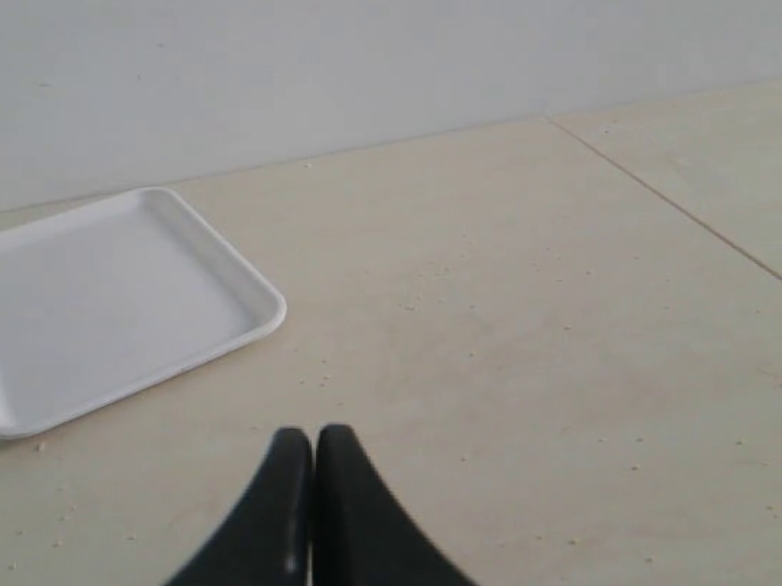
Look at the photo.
the tray located at (97, 300) depth along approach from the fingertips (metres): 0.37
the tray located at (97, 300) left/right of gripper: left
